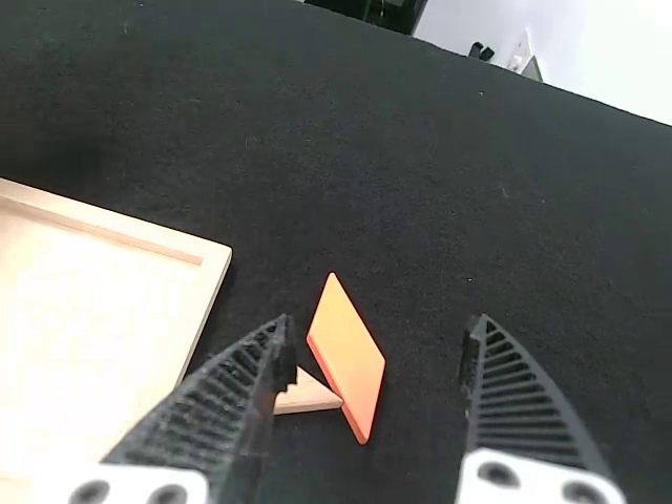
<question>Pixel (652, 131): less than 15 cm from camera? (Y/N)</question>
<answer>N</answer>
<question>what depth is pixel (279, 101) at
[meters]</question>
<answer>0.285 m</answer>
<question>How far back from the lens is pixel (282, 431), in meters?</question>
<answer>0.177 m</answer>
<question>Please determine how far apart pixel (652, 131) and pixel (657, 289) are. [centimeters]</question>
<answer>15.6 cm</answer>
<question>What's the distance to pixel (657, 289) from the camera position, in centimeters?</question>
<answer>26.0 cm</answer>
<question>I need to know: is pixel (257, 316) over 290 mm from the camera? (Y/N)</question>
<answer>N</answer>
